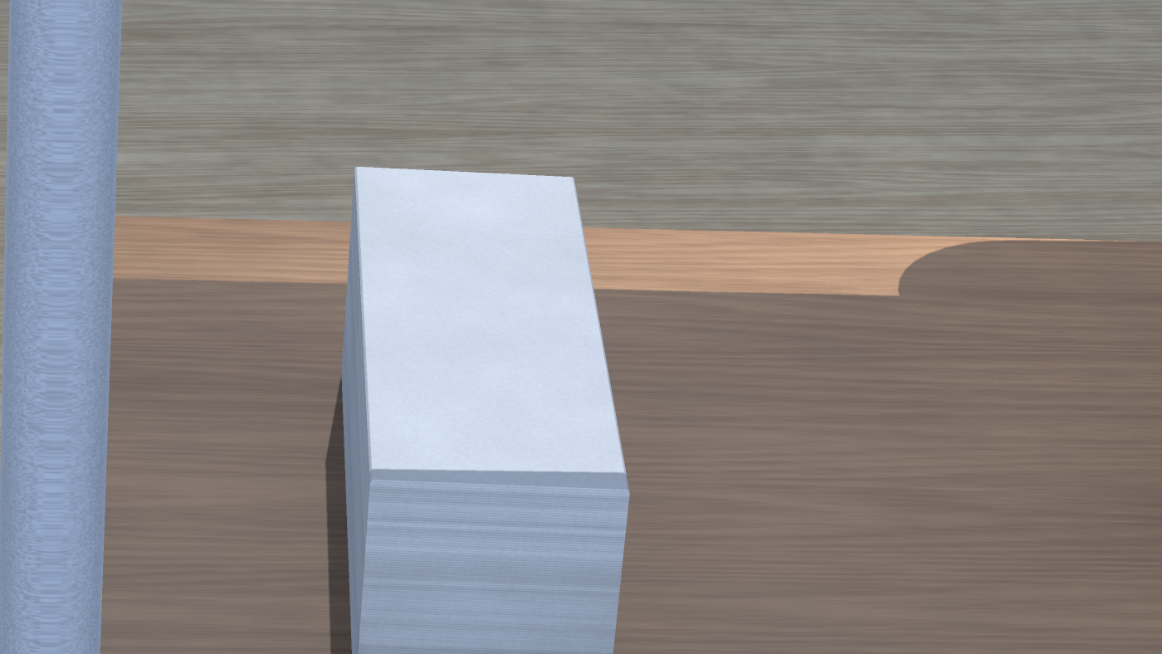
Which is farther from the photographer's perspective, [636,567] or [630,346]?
[630,346]

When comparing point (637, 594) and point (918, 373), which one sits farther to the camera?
point (918, 373)

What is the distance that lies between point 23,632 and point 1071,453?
1.031 feet

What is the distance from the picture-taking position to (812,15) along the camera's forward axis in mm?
4430

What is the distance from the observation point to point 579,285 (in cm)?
73.8

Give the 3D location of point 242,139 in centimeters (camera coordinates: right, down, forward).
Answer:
(-35.7, -19.8, 396.0)

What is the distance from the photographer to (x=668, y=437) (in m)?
0.79

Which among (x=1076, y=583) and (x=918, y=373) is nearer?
(x=1076, y=583)

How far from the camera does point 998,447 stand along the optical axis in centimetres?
79.8

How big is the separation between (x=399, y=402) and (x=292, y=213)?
3.13 m

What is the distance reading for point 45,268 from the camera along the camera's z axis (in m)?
0.52

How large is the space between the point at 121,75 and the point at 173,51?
0.310 ft

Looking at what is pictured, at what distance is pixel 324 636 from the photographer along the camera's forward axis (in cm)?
70.5

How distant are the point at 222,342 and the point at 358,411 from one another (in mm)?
101

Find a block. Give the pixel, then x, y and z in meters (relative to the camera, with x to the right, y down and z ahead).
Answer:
(477, 420), at (-0.019, 0.017, 0.683)

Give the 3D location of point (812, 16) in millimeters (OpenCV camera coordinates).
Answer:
(273, -366, 4428)

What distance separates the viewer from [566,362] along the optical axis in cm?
70.8

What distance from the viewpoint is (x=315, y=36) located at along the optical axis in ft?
13.90
